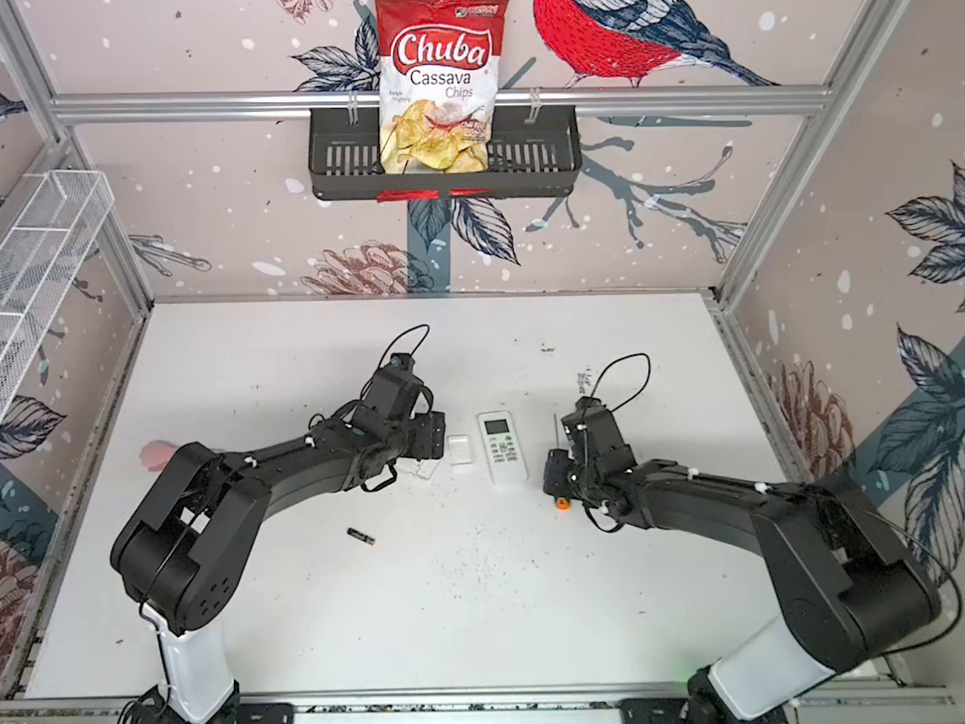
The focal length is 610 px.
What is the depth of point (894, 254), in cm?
81.4
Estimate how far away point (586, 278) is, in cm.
125.8
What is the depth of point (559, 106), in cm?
94.1
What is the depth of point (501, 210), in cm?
114.5
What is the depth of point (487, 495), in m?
0.958
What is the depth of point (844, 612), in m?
0.456
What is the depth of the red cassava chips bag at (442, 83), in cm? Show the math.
Edges: (381, 83), (502, 83)
Physical size ≈ 17.2 cm
Apparent size = 502 - 381 = 121 px
Distance = focal length × physical size / apparent size = 610 × 17.2 / 121 = 86.7 cm
